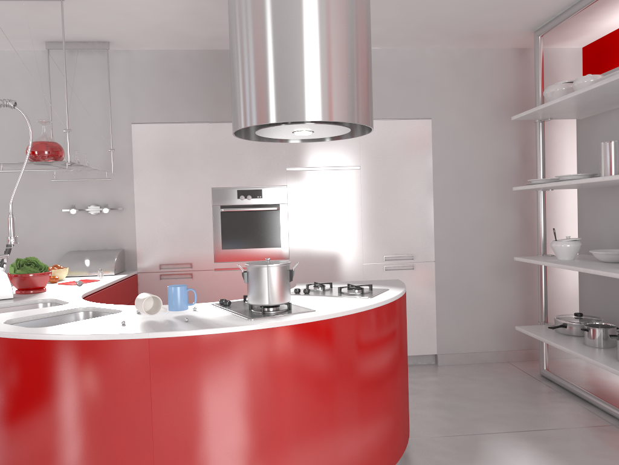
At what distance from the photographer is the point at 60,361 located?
1901 millimetres

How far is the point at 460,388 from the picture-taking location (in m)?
3.85

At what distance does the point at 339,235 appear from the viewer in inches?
171

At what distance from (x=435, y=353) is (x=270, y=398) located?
2.75 meters

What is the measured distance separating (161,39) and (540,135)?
9.50ft

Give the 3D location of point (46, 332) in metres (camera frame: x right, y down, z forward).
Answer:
(-0.95, 0.36, 1.94)

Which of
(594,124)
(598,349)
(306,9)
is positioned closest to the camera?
(306,9)

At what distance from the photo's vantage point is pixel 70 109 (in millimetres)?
4145

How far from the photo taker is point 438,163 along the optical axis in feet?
14.4

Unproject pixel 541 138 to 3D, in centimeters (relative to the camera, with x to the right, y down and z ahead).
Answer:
(172, -69, 398)

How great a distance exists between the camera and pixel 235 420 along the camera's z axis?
195 cm

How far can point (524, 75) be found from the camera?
4.44 m

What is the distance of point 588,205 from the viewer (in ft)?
13.0

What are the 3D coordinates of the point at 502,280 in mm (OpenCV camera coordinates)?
(1612, 396, 4475)

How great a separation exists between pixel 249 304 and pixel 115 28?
2488 mm

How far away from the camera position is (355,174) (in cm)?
435

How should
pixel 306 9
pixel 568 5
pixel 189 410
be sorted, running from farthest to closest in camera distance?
pixel 568 5 > pixel 306 9 > pixel 189 410

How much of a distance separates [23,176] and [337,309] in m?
3.10

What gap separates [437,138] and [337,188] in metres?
0.92

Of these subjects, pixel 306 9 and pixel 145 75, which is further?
pixel 145 75

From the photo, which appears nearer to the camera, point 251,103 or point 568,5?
point 251,103

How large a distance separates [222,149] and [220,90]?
0.47 m

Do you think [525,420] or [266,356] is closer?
[266,356]
